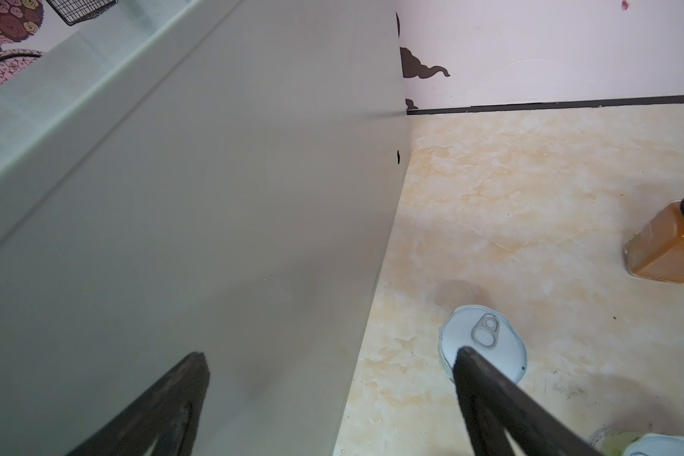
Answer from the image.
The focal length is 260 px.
<question>Determine the left-right offset of the short tin located at (x=484, y=339) from the fingertips. Answer in inches.</question>
<answer>6.1 inches to the right.</answer>
<question>Ignoring left-right and up-down, how far ahead of the fingers along the tool axis is the short tin located at (x=484, y=339) (inches)?</question>
<answer>Around 4.3 inches.</answer>
